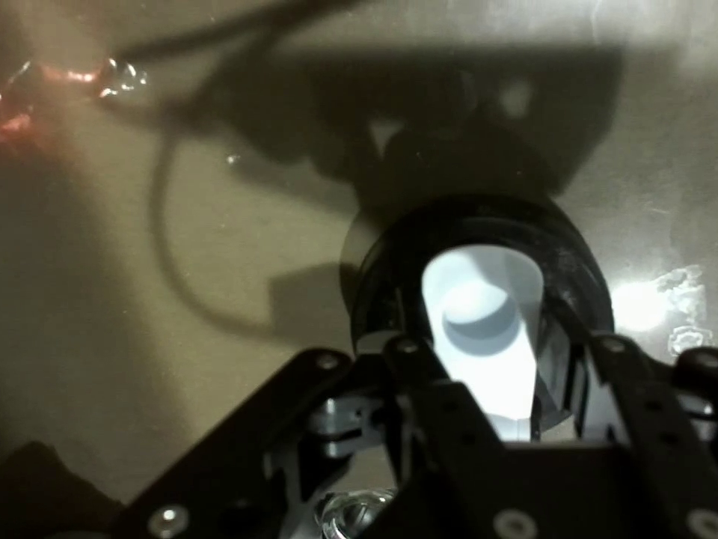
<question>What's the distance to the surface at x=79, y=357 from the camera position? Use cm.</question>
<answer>Its depth is about 27.0 cm.</answer>
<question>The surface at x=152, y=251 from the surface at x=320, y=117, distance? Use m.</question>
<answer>My estimate is 0.096 m.</answer>
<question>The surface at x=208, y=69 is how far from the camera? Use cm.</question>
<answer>About 20.3 cm.</answer>
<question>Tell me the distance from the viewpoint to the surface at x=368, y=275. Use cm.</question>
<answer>18.8 cm from the camera.</answer>
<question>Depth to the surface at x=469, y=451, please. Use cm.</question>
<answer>About 8.5 cm.</answer>
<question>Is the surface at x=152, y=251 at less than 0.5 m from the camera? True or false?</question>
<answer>true</answer>
